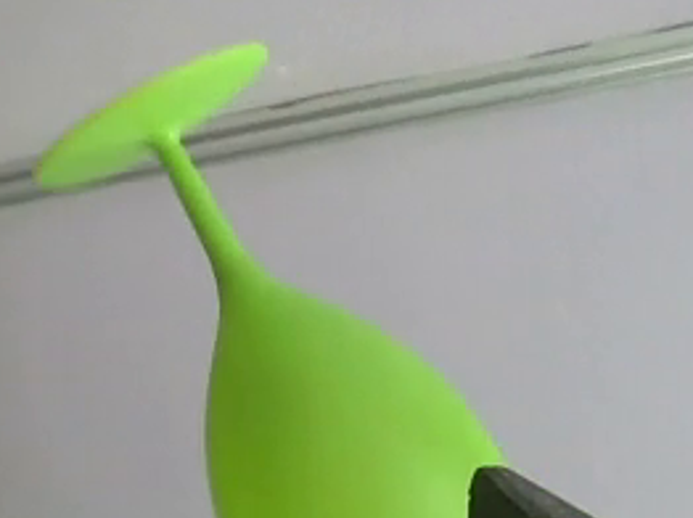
Q: what depth is pixel (601, 17) at
[centimetres] Just the number.
A: 91.0
Q: Depth of pixel (226, 3) from the viewer? [centimetres] Just the number.
A: 78.0
Q: Would pixel (577, 170) be more than 50 cm from the camera in this shot? Return a boolean.
A: True
Q: Find the distance between pixel (3, 358) and the camera. [centimetres] Just the number.
A: 87.6
Q: Checking: how far is pixel (313, 265) from my camera right now? [centimetres] Just the number.
A: 90.1
